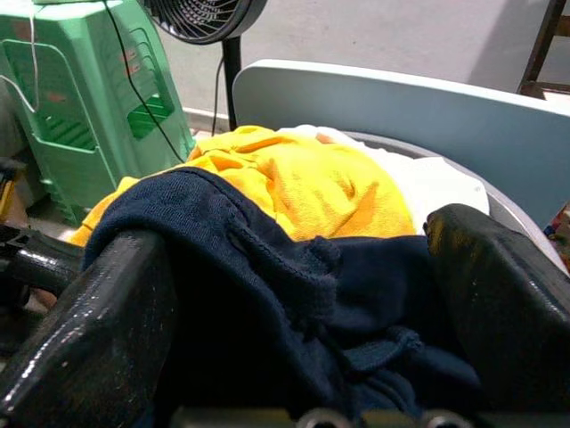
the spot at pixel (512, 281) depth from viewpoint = 0.067 m.
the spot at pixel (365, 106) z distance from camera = 0.383 m.
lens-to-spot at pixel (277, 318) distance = 0.088 m.
